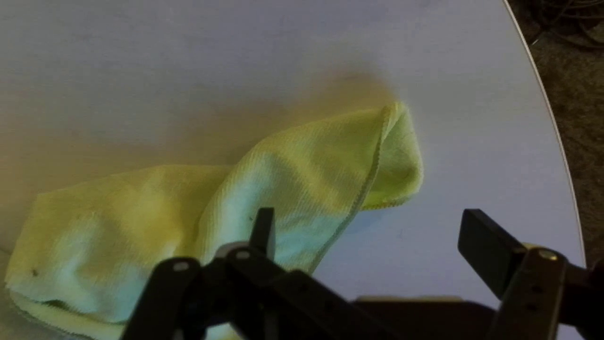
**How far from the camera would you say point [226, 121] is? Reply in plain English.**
The z-distance from the camera to point [226, 121] is 0.252 meters.

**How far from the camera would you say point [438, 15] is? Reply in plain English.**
The z-distance from the camera to point [438, 15] is 0.226 meters.

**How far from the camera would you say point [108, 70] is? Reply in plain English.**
The z-distance from the camera to point [108, 70] is 0.244 meters.

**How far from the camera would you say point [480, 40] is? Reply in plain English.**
The z-distance from the camera to point [480, 40] is 0.228 meters.

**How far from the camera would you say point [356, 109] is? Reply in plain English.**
The z-distance from the camera to point [356, 109] is 0.246 meters.

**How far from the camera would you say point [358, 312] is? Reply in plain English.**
The z-distance from the camera to point [358, 312] is 0.080 meters.

